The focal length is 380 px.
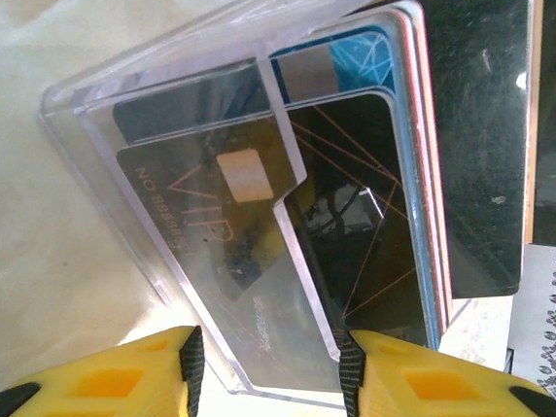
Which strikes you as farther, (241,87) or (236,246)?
(236,246)

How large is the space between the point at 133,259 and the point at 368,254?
57mm

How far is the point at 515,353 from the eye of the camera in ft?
1.88

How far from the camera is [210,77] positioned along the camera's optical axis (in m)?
0.06

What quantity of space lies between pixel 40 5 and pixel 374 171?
2.78 inches

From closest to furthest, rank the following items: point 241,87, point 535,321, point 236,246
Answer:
point 241,87 → point 236,246 → point 535,321

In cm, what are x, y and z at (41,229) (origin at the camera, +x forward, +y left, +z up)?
(7.8, 4.9, -0.4)

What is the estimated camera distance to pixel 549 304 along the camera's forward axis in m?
0.52

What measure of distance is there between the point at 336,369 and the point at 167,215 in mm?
59

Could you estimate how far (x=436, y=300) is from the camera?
0.09m

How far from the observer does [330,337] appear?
9.4 cm

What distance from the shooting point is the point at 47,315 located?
8.1 cm

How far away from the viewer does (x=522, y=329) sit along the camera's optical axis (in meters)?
0.55

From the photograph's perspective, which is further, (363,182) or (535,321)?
(535,321)

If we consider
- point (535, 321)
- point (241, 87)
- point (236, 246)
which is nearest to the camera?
point (241, 87)

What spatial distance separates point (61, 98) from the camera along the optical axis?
77 mm

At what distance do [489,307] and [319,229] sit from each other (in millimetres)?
414

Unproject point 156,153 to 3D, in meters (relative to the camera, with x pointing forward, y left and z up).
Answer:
(0.074, 0.024, 0.011)

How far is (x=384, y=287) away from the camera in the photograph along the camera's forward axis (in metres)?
0.08

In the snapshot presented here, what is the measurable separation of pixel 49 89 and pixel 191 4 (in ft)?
0.14

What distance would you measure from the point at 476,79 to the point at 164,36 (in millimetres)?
71

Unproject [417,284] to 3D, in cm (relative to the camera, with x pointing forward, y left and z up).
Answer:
(8.1, -2.9, -1.6)

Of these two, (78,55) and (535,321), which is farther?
(535,321)
